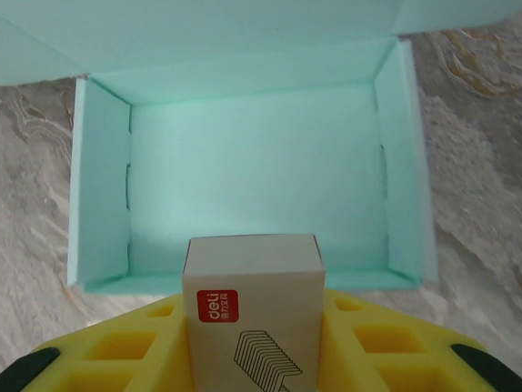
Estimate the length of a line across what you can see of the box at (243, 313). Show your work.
Real size ~ 2.9 cm
Endpoints: (185, 313), (321, 313)
Size in pixels = 321 - 185 = 136 px
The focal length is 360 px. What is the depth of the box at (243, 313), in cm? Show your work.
Depth = focal length * real size / size in pixels = 360 * 2.9 / 136 = 7.7 cm
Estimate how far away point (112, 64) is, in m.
0.16
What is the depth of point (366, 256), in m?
0.18
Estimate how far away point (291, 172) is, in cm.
19.1
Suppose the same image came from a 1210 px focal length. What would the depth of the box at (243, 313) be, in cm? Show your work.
Depth = focal length * real size / size in pixels = 1210 * 2.9 / 136 = 25.8 cm
